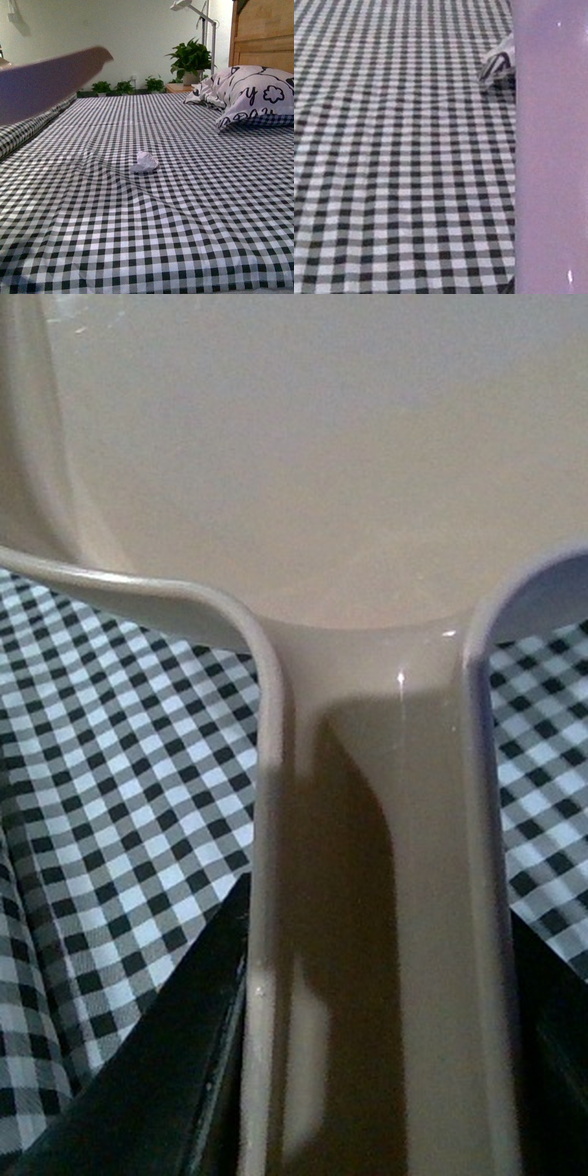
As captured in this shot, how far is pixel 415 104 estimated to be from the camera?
2.378 ft

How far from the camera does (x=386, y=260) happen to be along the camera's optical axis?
0.476m

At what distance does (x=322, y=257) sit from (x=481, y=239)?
0.132 meters

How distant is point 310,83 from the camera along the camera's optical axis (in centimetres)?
76.8

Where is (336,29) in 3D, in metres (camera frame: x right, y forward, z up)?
(-0.160, 0.943, 0.185)

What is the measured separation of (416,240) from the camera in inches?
19.63

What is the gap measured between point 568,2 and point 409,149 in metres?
0.547

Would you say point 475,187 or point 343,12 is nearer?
point 475,187

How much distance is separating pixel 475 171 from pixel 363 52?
35.1 centimetres

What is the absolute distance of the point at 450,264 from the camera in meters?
0.471

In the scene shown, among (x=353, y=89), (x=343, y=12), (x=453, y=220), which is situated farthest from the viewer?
(x=343, y=12)

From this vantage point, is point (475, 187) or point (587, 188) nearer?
point (587, 188)

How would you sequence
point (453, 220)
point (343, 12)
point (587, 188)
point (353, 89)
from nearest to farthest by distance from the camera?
point (587, 188) → point (453, 220) → point (353, 89) → point (343, 12)

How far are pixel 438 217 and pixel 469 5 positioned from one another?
649 mm

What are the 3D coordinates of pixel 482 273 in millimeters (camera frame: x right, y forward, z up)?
(34, 462, -102)

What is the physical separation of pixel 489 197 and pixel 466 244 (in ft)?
0.244

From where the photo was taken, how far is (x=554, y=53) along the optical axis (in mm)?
82

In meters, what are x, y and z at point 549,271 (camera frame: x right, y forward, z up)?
(0.014, 0.072, -0.016)

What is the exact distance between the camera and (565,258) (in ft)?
0.232

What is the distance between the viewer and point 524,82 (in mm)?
86

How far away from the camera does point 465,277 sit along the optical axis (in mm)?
457

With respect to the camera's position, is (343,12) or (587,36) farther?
(343,12)

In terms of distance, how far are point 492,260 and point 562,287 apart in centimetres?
41.3
